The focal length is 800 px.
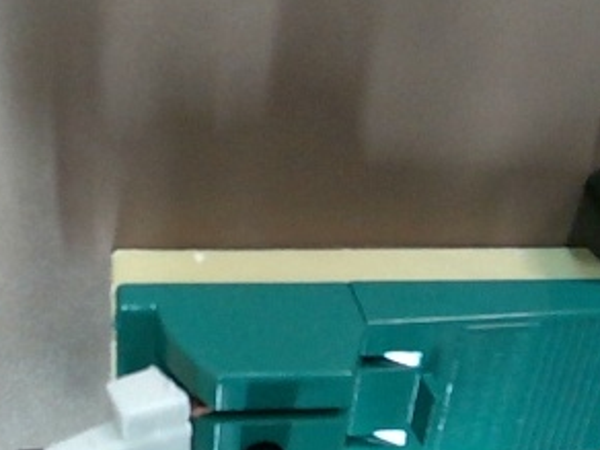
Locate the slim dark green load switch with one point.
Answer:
[407, 379]

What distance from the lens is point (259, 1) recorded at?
0.163 meters

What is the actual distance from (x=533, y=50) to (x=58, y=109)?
0.342 feet

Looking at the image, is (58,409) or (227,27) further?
(58,409)

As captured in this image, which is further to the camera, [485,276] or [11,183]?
[485,276]

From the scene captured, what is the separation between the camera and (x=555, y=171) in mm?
196

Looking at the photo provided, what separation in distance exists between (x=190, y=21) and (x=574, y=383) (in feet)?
0.387

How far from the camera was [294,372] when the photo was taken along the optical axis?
152 millimetres

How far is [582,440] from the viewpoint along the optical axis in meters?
0.199

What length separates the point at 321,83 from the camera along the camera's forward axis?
17.4 cm

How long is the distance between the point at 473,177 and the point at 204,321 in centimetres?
7.4

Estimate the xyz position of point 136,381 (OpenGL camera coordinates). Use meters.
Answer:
(-0.032, -0.030, -0.153)

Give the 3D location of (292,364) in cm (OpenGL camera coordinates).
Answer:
(-0.2, -2.7, -15.4)

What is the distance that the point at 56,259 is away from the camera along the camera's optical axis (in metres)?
0.179

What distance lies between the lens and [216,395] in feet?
0.489

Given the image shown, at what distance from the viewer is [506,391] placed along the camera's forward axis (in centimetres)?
18.5

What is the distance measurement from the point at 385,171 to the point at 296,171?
0.068 feet
